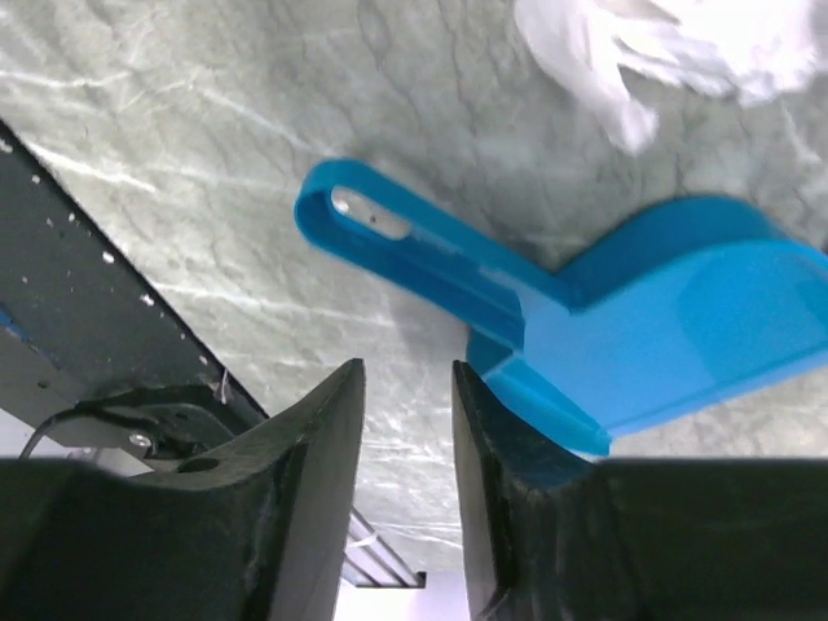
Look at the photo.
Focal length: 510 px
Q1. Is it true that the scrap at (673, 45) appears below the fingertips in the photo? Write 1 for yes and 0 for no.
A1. 0.

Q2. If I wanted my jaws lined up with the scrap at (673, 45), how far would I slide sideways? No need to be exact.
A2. Probably 5 cm right.

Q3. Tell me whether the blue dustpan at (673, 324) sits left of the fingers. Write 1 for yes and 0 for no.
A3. 0

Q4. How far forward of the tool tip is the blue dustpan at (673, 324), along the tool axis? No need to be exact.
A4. 2 cm along the approach axis.

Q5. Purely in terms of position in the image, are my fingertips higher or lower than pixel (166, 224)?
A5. In the image, the fingertips appear lower than pixel (166, 224).

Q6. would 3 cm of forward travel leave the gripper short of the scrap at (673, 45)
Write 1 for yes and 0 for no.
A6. 0

